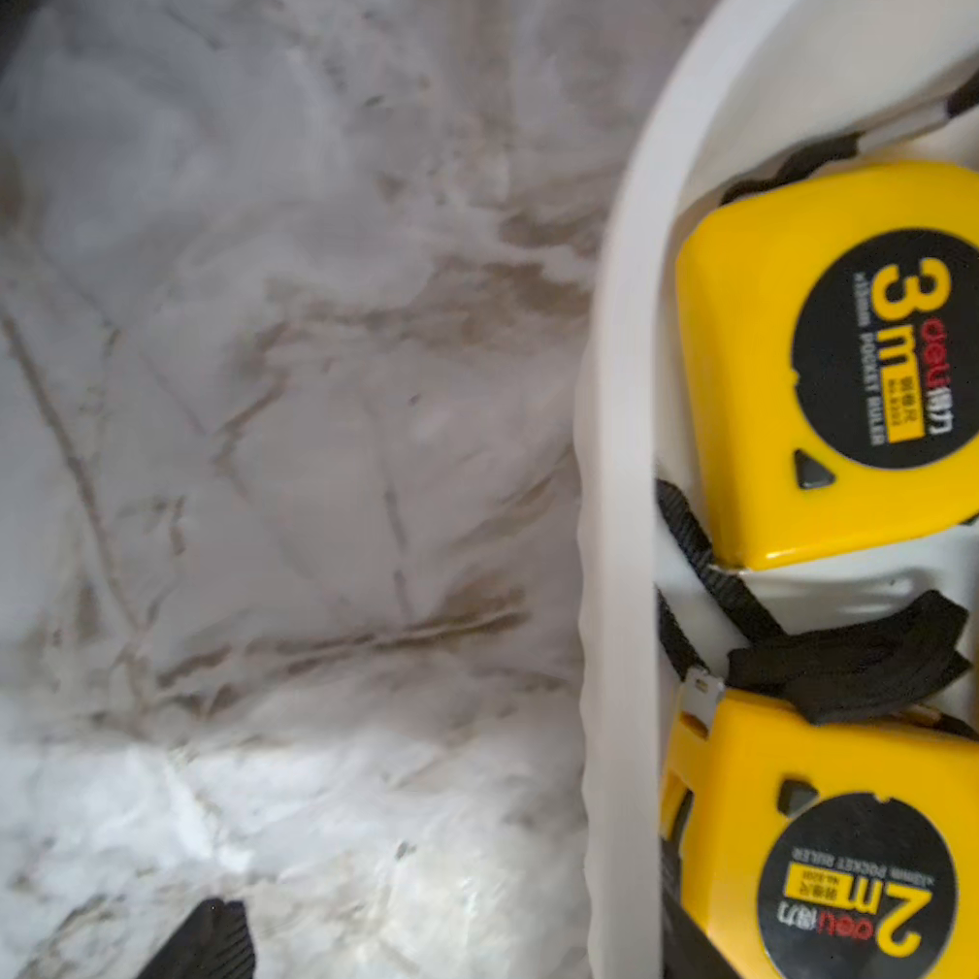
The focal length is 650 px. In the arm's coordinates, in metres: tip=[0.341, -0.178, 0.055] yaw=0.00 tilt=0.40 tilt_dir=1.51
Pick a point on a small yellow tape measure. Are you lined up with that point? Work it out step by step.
Small yellow tape measure: at (865, 289)
Where the gripper would land: (433, 798)
Gap right in the image ~ 0.066 m
Gap up in the image ~ 0.088 m
Image right, in the arm's axes = (cos(yaw), sin(yaw)) = (cos(0.00), sin(0.00)) = (1.000, 0.000)
Image up, in the arm's axes = (-sin(yaw), cos(yaw)) = (0.000, 1.000)
Move = gap right * image right + gap up * image up = 0.066 * (1.000, 0.000) + 0.088 * (0.000, 1.000) = (0.066, 0.088) m
New position = tip + move = (0.341, -0.178) + (0.066, 0.088) = (0.407, -0.090) m
Length of the move = sqrt(0.066**2 + 0.088**2) = 0.110 m
Lined up (within 0.02 m)? 0.110 >= 0.02, so no
